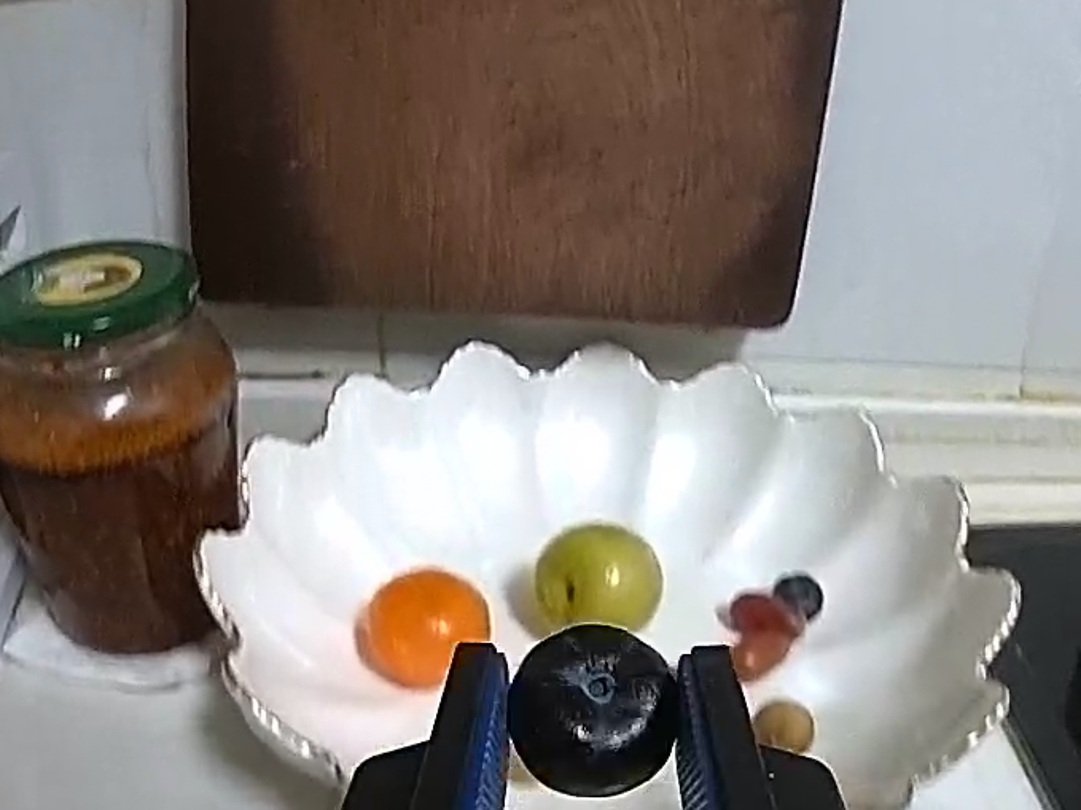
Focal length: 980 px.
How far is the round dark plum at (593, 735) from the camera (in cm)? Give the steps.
Physical size ≈ 2.2 cm
Edge pixels: (593, 624), (593, 798)
Size in pixels = 798 − 624 = 174 px
Distance = focal length × physical size ÷ size in pixels = 980 × 2.2 ÷ 174 = 12.4 cm
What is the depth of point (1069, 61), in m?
0.41
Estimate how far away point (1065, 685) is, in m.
0.37
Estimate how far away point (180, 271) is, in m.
0.32
